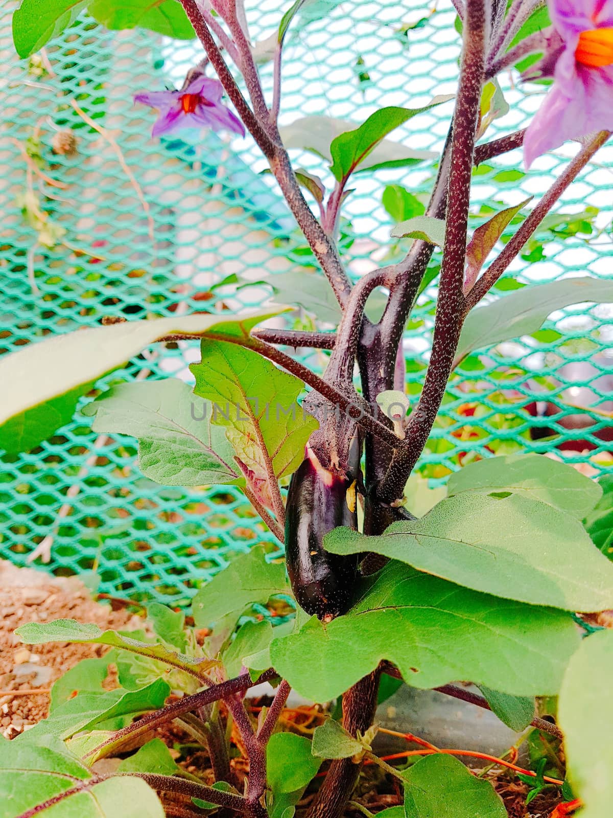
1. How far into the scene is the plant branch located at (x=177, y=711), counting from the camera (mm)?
324 mm
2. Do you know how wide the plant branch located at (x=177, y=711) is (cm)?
0.6 cm
